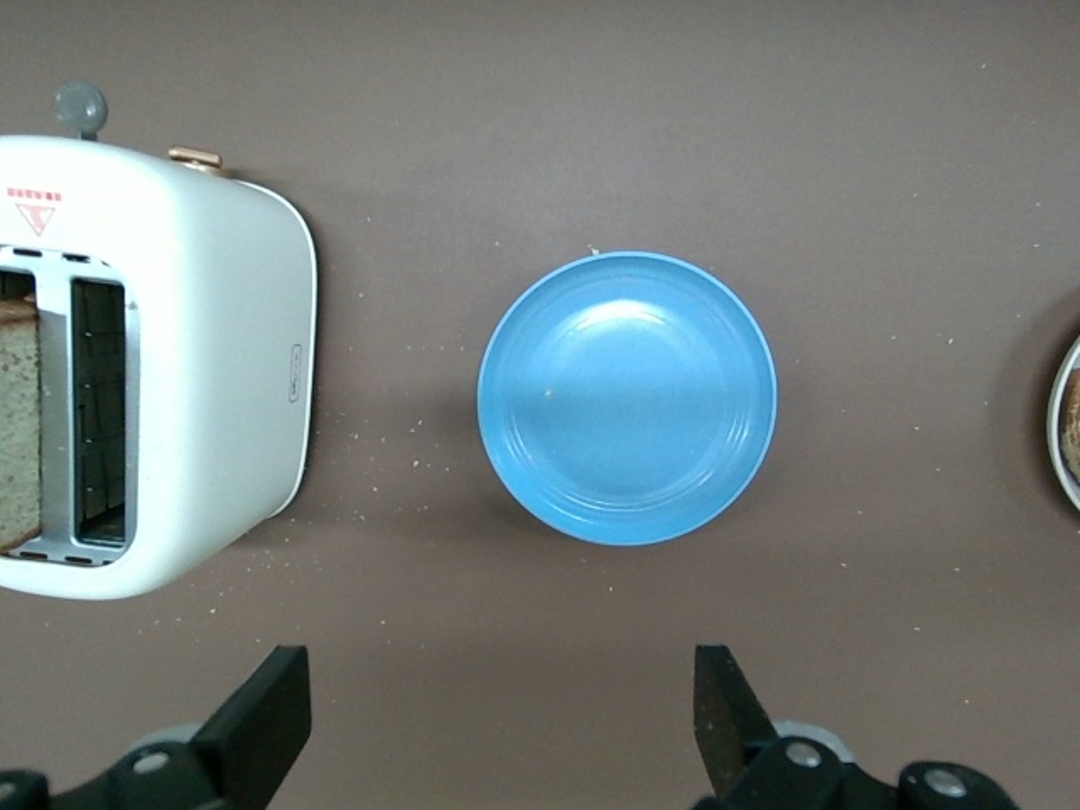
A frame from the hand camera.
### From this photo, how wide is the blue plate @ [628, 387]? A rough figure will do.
0.20 m.

